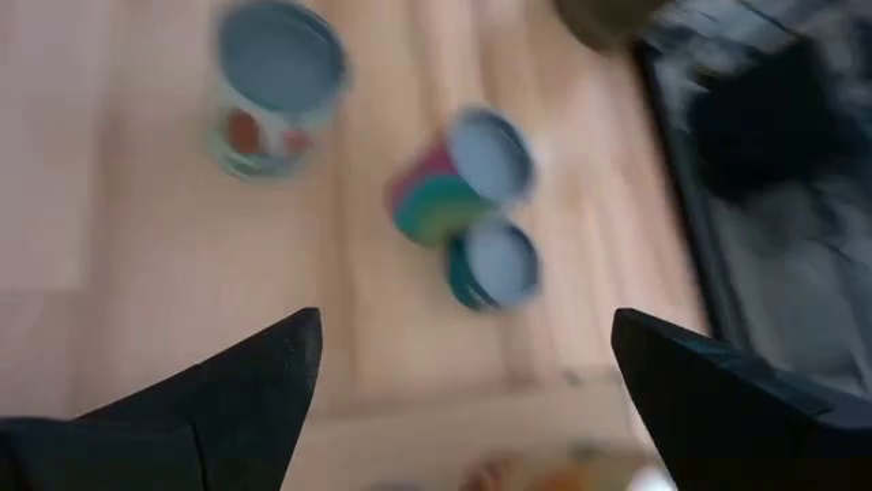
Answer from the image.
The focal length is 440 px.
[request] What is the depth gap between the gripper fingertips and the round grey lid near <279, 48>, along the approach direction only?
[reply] The round grey lid near <279, 48>: 14.3 cm.
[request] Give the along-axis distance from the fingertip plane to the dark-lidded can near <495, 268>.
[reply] Looks like 19.0 cm.
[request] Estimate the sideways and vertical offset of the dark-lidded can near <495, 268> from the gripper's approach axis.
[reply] You'd move 3.3 cm right and 6.6 cm down.
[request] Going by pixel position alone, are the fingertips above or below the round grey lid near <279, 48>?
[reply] The fingertips appear below the round grey lid near <279, 48> in the photo.
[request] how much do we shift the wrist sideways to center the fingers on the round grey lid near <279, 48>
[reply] It's 8.7 cm left.
